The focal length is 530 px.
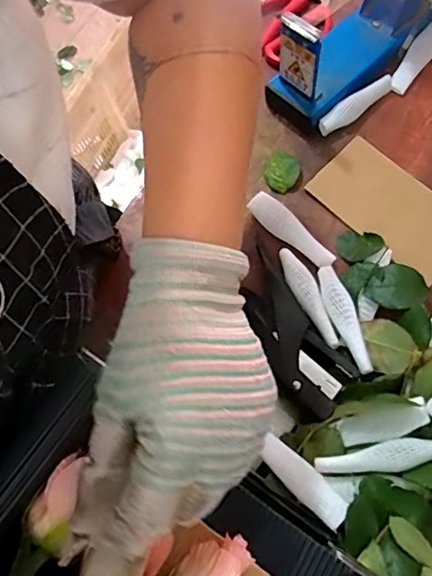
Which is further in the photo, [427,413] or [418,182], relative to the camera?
[418,182]

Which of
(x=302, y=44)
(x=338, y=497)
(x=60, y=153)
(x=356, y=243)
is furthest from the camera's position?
(x=356, y=243)

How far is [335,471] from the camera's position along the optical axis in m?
0.382

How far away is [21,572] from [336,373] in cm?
23.8

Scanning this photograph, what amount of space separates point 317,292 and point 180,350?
0.223 m

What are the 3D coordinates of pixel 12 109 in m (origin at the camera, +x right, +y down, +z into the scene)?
(-0.077, -0.069, 0.195)

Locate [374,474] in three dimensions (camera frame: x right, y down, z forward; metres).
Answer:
(0.110, 0.124, 0.381)

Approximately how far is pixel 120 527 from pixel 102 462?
0.027m

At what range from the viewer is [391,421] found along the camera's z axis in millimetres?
383

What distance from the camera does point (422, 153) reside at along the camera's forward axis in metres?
0.480

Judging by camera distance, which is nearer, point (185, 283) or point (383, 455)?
point (185, 283)

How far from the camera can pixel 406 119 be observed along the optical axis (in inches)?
19.47

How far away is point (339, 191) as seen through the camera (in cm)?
47.2

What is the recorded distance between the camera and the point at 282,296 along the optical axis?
434 mm

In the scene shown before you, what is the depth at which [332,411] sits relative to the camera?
39.7 centimetres

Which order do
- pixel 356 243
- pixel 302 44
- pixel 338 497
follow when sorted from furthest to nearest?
pixel 356 243 > pixel 302 44 > pixel 338 497

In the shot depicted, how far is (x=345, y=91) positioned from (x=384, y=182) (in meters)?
0.099

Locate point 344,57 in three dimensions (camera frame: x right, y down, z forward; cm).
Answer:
(12.9, -23.1, 49.2)

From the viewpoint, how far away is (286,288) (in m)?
0.436

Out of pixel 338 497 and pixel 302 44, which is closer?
pixel 338 497

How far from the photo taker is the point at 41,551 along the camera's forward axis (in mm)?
268

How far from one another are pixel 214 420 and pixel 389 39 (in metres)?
0.428

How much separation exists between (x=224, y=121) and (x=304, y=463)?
244 millimetres
